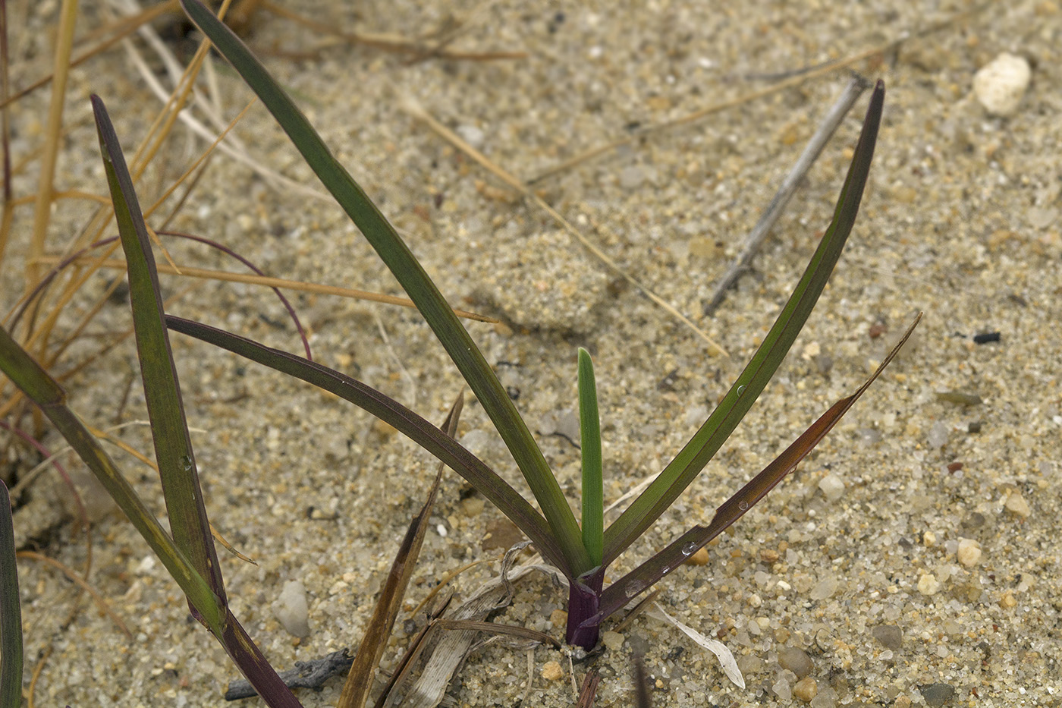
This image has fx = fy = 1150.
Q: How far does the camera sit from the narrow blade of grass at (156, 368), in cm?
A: Roughly 9.5 cm from the viewpoint.
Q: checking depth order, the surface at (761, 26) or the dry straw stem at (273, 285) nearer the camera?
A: I'd say the dry straw stem at (273, 285).
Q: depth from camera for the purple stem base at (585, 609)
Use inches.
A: Close to 4.5 in.
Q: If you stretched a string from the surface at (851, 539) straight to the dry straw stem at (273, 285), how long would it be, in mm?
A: Roughly 70 mm.
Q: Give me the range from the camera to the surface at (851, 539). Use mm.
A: Estimated at 129 mm.
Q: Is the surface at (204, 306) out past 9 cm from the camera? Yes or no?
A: Yes.
